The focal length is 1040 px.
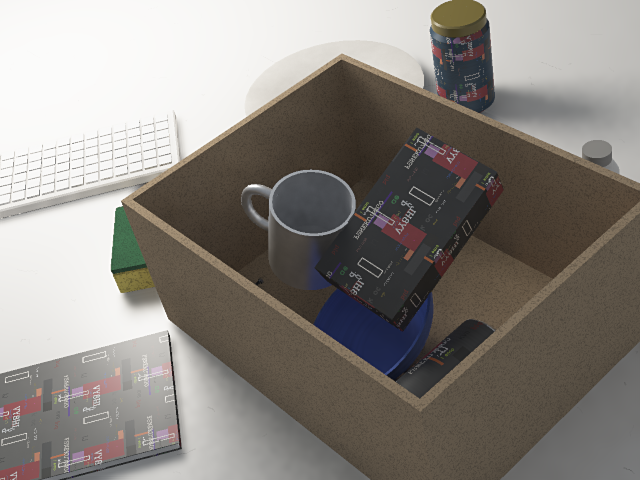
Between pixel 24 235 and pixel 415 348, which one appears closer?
pixel 415 348

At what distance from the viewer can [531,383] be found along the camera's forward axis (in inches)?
33.98

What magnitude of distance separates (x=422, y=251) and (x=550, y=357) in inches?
5.80

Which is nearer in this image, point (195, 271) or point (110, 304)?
point (195, 271)

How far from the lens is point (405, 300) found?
91.8cm

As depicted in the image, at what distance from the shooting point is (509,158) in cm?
99.9

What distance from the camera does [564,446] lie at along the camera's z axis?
914 mm

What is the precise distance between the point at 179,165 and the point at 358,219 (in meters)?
0.20

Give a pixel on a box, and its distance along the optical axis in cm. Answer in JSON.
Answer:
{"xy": [410, 228], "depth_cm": 94.0}

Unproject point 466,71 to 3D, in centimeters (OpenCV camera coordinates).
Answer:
(17.5, -20.1, 123.9)

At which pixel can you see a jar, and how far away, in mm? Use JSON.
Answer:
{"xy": [463, 54], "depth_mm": 1223}

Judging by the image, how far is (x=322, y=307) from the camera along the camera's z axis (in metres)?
1.05

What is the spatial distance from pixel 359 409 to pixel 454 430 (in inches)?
3.29

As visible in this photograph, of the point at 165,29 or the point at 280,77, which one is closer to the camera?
the point at 280,77

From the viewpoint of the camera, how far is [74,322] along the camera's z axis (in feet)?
3.74

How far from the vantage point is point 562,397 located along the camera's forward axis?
0.92 meters

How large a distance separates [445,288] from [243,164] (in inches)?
9.74

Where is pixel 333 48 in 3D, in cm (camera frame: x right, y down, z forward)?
(1.9, -26.5, 143.3)

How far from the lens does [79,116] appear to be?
4.746 feet
